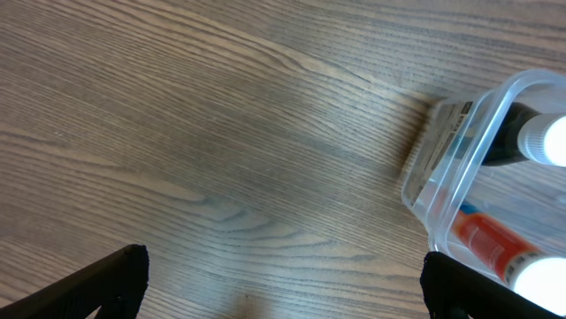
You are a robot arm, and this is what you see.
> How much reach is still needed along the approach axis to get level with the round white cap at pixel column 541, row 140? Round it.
8 centimeters
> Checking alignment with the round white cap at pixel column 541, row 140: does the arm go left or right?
right
